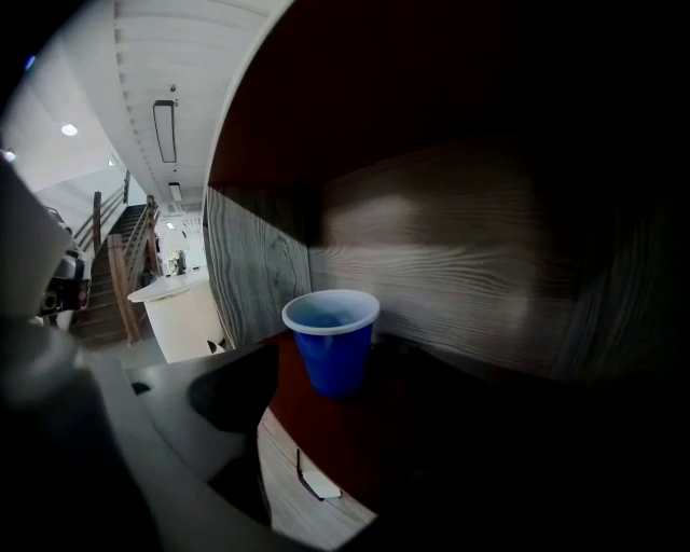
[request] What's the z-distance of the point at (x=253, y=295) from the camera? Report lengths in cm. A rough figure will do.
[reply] 20cm or so.
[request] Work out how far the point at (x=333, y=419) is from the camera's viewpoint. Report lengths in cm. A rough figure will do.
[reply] 10cm or so.
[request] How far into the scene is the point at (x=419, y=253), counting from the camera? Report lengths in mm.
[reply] Somewhere near 140mm.
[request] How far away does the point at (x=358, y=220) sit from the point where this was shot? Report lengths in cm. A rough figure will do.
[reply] About 18cm from the camera.
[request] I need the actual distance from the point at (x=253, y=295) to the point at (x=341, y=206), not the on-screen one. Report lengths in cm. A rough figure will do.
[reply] Estimated: 16cm.
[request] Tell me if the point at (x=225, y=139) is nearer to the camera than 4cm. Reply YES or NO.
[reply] NO
